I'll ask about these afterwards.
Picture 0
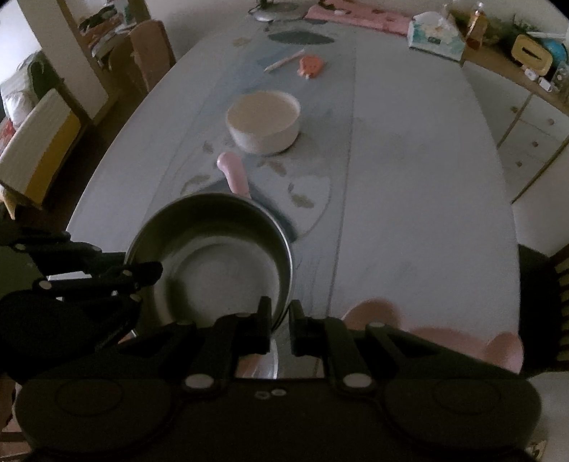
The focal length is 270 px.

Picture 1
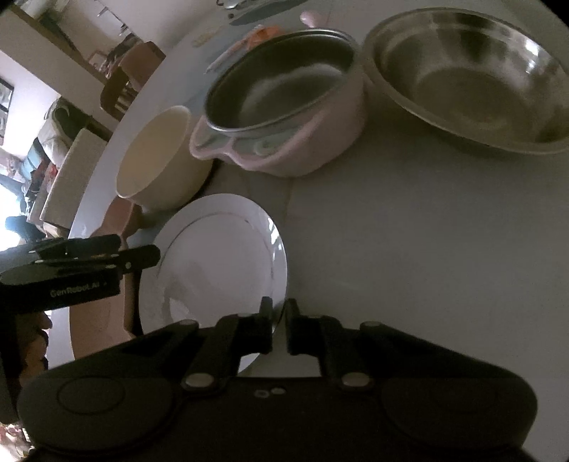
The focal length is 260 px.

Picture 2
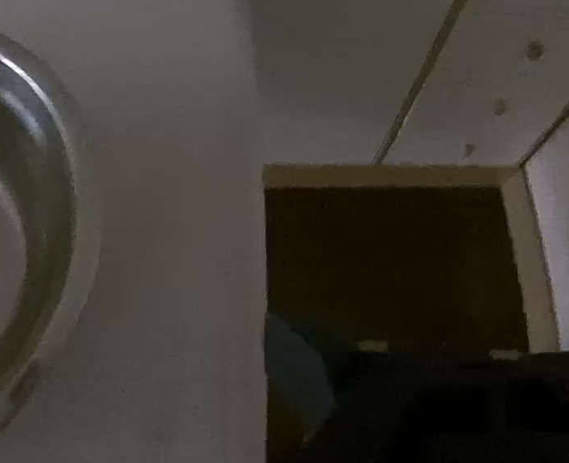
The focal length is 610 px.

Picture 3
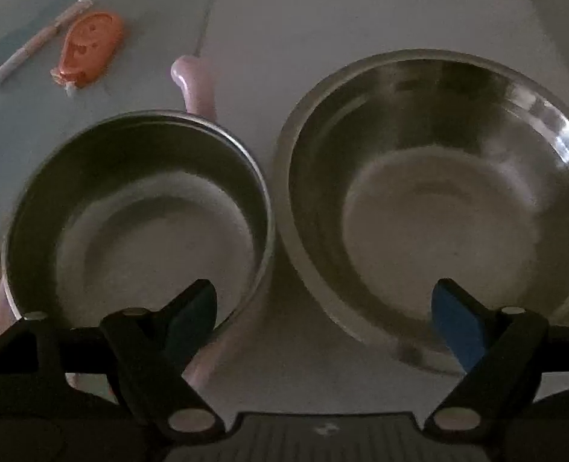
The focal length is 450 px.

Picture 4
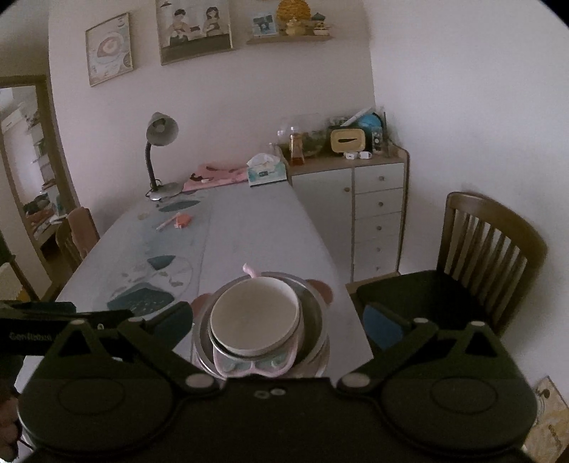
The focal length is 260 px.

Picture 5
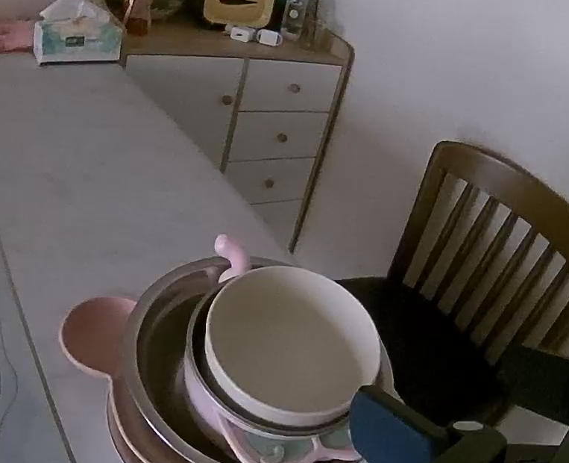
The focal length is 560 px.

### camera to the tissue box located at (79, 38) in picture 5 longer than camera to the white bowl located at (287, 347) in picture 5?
yes

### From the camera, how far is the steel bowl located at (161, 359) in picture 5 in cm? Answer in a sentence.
The photo places the steel bowl located at (161, 359) in picture 5 at a depth of 35cm.

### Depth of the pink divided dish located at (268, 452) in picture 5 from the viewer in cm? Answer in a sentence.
From where the picture was taken, the pink divided dish located at (268, 452) in picture 5 is about 30cm away.

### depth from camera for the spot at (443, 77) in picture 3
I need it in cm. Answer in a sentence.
Along the camera's viewing axis, the spot at (443, 77) in picture 3 is 25cm out.

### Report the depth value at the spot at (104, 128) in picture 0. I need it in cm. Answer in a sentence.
The depth of the spot at (104, 128) in picture 0 is 166cm.

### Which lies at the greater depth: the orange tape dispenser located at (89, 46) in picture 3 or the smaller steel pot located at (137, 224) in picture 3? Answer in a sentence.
Ranking the orange tape dispenser located at (89, 46) in picture 3 and the smaller steel pot located at (137, 224) in picture 3 by depth, the farther comes out as the orange tape dispenser.

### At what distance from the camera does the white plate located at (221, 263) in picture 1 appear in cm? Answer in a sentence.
The white plate located at (221, 263) in picture 1 appears at a camera distance of 18cm.

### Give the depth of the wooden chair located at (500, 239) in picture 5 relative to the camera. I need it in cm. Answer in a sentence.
The wooden chair located at (500, 239) in picture 5 appears at a camera distance of 110cm.

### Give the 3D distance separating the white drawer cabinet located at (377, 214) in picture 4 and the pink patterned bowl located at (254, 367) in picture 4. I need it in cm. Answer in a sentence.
The distance separating the white drawer cabinet located at (377, 214) in picture 4 and the pink patterned bowl located at (254, 367) in picture 4 is roughly 118cm.

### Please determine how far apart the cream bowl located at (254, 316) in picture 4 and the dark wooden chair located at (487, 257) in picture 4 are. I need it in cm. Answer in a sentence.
The 3D distance between the cream bowl located at (254, 316) in picture 4 and the dark wooden chair located at (487, 257) in picture 4 comes to 89cm.

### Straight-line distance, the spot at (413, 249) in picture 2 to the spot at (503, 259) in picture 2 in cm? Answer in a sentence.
Taking depth into account, the spot at (413, 249) in picture 2 and the spot at (503, 259) in picture 2 are 20cm apart.

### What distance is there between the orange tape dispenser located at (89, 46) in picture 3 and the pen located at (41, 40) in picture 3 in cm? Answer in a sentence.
The Euclidean distance from the orange tape dispenser located at (89, 46) in picture 3 to the pen located at (41, 40) in picture 3 measures 7cm.

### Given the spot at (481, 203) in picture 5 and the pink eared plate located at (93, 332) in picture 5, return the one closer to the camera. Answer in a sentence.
Of the spot at (481, 203) in picture 5 and the pink eared plate located at (93, 332) in picture 5, the one in front from the camera's view is the pink eared plate located at (93, 332) in picture 5.

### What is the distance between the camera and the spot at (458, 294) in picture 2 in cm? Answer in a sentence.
The camera is separated from the spot at (458, 294) in picture 2 by 109cm.

